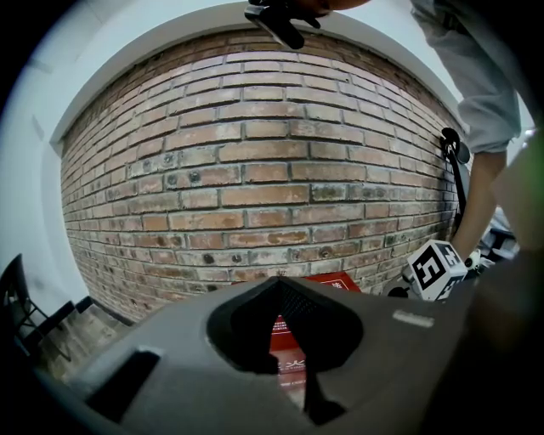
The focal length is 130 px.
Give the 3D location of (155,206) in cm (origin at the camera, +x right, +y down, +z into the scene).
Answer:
(-36.4, -2.9, 31.2)

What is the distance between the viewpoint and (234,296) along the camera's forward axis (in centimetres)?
7.1

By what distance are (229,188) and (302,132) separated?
24.4cm

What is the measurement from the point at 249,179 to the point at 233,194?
58mm

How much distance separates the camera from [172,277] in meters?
0.359

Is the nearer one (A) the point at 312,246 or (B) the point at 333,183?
(B) the point at 333,183

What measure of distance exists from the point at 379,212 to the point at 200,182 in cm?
56.3

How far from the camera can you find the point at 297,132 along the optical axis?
1.000 ft

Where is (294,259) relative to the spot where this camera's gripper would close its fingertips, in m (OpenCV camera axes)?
(0.053, 0.077, 0.260)

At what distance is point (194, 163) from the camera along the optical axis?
30.1 centimetres

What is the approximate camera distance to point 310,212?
0.347 metres

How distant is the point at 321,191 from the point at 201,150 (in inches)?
13.61

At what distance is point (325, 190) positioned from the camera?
33.8 cm

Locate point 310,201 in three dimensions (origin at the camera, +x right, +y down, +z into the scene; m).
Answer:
(0.099, -0.040, 0.341)

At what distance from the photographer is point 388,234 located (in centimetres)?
38.2

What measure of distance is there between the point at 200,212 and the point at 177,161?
166 mm

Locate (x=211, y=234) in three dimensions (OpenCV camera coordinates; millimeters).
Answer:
(-178, 51, 339)

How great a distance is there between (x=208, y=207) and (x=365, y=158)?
48.7 cm

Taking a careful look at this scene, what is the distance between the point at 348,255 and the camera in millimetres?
382

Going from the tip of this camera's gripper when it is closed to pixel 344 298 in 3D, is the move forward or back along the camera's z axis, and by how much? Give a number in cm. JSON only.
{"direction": "back", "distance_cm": 4.6}

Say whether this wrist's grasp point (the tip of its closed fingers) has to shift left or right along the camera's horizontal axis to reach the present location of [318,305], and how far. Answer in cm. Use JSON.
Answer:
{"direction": "right", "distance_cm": 1.7}

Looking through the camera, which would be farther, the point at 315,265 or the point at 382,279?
the point at 382,279

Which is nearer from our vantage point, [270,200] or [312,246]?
[270,200]

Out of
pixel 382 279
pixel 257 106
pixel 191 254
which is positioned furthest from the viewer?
pixel 382 279

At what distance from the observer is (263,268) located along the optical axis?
1.209ft

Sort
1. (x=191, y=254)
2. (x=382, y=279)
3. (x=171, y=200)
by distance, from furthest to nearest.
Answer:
(x=382, y=279) → (x=191, y=254) → (x=171, y=200)

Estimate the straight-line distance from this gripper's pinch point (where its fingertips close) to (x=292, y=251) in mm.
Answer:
263
